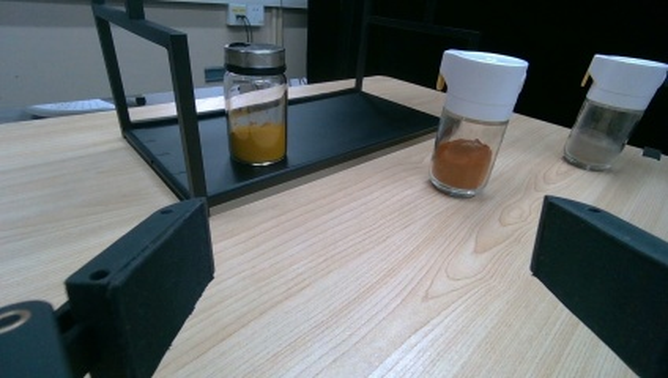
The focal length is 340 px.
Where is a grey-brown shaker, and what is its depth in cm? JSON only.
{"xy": [610, 111], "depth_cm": 43.6}
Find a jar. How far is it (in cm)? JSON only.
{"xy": [256, 103], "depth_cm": 35.3}
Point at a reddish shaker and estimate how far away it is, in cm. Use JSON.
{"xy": [473, 122], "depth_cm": 34.1}
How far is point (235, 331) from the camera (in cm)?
21.4
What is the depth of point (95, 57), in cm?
130.3
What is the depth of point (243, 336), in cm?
21.2
